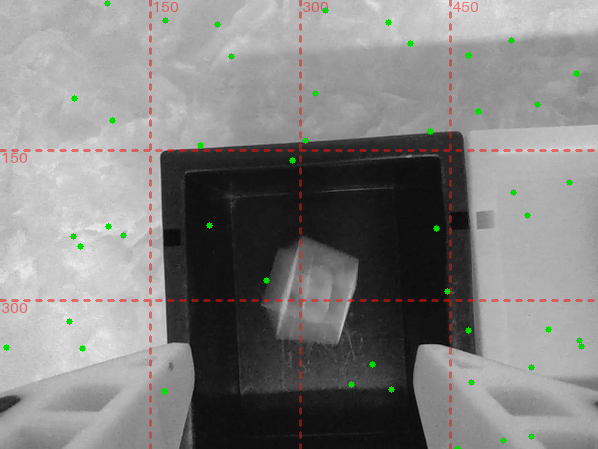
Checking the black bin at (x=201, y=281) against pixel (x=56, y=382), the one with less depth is pixel (x=56, y=382).
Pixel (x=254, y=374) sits 217 mm from the camera.
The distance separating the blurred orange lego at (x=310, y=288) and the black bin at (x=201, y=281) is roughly 54 mm.
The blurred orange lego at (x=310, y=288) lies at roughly 184 mm from the camera.
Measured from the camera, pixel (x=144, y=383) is 69 mm away.
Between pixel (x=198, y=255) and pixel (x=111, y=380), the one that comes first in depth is pixel (x=111, y=380).
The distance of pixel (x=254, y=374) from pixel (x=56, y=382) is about 160 mm.
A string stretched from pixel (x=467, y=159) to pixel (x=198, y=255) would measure 117 mm.
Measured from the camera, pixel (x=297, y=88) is 224 mm away.
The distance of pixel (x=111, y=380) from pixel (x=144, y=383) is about 7 mm.
